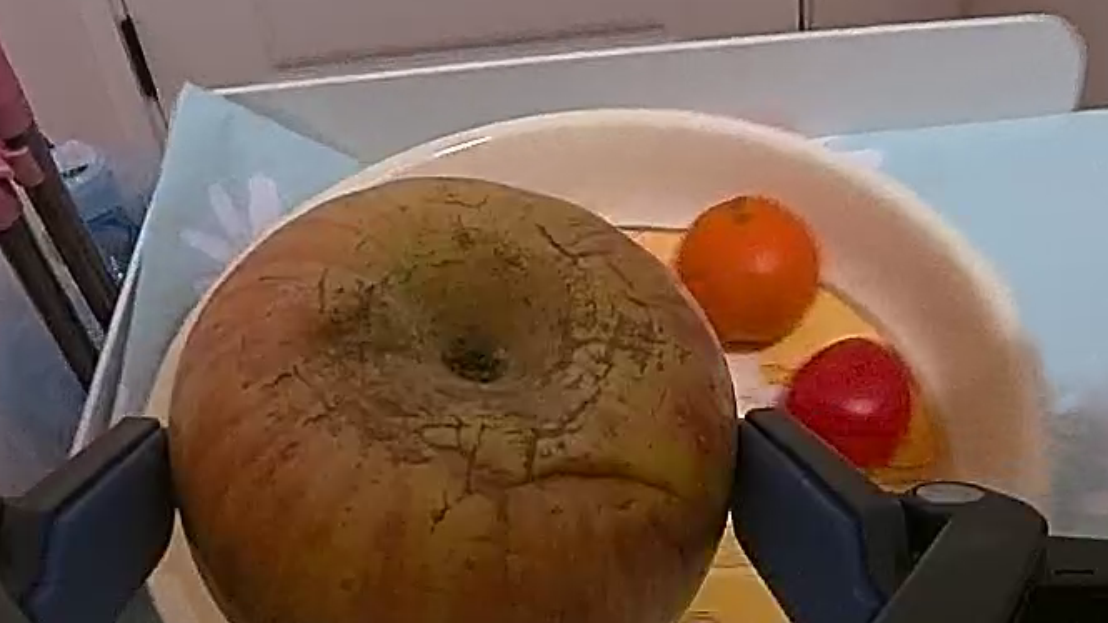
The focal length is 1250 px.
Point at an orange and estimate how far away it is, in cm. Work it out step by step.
Pixel: (747, 254)
Endpoints: (713, 206), (794, 327)
Size in the image = sqrt((794 - 713)^2 + (327 - 206)^2) = 146 px
True size ≈ 3.6 cm
Depth = focal length * true size / size in the image = 1250 * 3.6 / 146 = 30.8 cm
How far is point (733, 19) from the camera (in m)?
1.365
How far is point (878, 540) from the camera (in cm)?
10.5
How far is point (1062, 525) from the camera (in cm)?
25.1
